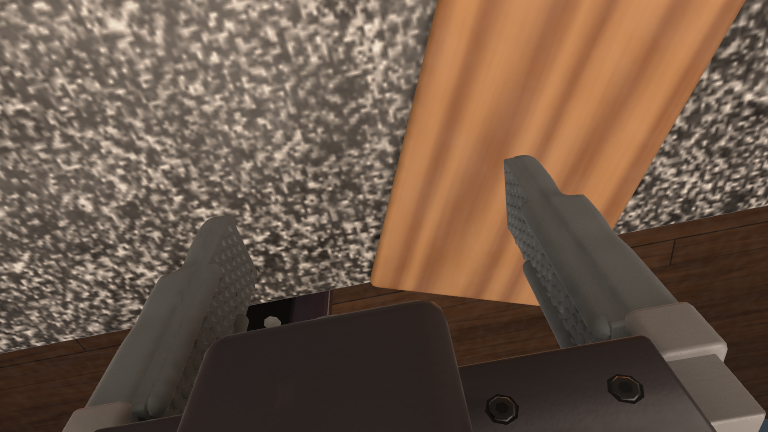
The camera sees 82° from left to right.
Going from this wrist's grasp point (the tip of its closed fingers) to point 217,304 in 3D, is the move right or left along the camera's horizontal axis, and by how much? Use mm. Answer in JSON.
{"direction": "left", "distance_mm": 45}

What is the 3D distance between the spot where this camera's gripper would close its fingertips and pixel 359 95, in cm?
25.1

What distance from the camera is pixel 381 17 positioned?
1.153 ft

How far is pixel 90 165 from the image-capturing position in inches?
16.00

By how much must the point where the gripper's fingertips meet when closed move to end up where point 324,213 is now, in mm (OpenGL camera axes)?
(-57, 4, -290)

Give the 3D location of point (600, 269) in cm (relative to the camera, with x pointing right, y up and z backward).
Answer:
(4.7, -1.2, -9.6)

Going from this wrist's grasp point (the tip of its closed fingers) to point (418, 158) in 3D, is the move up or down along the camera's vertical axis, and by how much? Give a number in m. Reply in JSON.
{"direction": "up", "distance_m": 0.054}

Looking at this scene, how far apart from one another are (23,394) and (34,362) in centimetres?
24.3

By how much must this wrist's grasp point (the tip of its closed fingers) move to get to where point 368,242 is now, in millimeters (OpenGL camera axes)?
(-13, -27, -313)

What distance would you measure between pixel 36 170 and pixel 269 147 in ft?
0.71

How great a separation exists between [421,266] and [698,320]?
39.3cm

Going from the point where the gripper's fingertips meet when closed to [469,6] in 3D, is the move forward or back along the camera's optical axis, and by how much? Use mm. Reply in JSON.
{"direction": "forward", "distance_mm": 176}

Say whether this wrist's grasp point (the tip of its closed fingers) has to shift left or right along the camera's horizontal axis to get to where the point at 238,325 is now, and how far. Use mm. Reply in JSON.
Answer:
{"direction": "left", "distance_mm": 42}

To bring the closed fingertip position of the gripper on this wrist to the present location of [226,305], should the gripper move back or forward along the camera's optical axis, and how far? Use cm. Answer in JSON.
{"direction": "back", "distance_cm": 2.3}

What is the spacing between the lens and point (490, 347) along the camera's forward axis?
1933 millimetres

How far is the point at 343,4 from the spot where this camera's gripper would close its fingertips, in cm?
25.2

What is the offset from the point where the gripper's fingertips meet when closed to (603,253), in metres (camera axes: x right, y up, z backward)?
(0.054, -0.007, 0.058)

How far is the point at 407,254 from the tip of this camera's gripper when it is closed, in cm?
30.6

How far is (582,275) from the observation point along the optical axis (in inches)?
3.81

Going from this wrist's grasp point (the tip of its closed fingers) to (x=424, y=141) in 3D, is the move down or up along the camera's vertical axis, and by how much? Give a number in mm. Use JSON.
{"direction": "up", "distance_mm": 68}
